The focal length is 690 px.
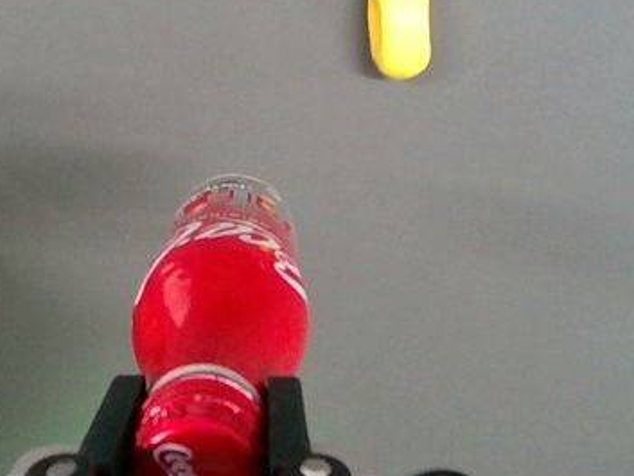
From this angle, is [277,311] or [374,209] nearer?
[277,311]

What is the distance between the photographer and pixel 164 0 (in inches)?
20.35

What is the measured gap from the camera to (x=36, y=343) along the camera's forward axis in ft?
2.114

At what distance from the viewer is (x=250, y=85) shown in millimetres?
558

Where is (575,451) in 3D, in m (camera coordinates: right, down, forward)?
(0.273, 0.226, 0.791)

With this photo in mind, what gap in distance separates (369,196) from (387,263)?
0.232 feet

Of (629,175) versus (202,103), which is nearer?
(202,103)

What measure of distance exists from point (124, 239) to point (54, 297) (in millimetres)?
90

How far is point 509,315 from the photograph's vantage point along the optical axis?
69.7 centimetres

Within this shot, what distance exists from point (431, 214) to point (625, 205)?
17.7 centimetres

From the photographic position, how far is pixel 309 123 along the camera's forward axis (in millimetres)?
580

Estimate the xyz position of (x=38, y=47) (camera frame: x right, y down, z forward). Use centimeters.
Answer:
(-22.1, -15.1, 51.9)

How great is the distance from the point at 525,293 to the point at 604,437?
0.213 metres

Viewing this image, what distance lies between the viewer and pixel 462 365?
71.8 centimetres

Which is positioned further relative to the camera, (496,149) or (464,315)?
(464,315)

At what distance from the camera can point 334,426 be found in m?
0.734

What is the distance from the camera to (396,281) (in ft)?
2.173

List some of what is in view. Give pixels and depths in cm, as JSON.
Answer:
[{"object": "bottle", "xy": [216, 306], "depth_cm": 17.4}]
